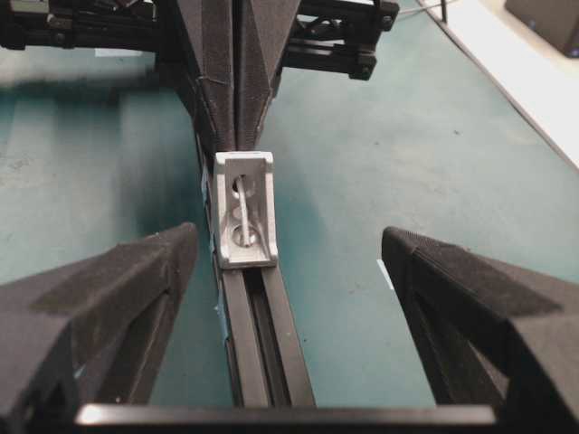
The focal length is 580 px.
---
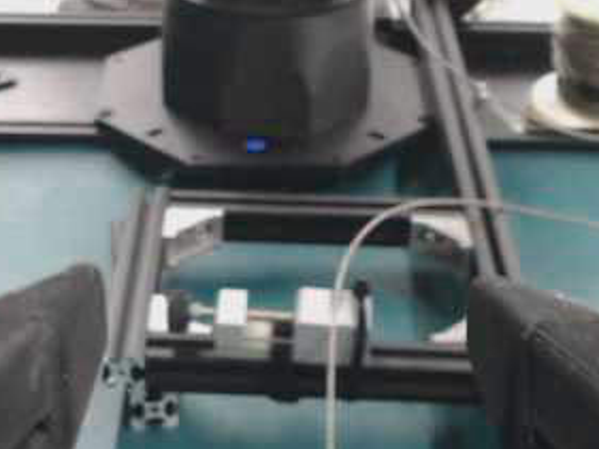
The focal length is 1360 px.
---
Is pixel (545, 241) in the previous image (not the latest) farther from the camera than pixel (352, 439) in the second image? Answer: No
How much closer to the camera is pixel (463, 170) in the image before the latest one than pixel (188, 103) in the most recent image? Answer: 18.4in
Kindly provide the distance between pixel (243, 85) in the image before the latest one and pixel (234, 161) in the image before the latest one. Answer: 1.0in
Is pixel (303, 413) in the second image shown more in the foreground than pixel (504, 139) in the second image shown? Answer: Yes
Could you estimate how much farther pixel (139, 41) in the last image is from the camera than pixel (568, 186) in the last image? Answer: 4.9in
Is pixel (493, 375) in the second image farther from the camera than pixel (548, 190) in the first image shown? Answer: No
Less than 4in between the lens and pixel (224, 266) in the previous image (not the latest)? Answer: No
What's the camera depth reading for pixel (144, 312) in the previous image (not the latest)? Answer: 5.5in
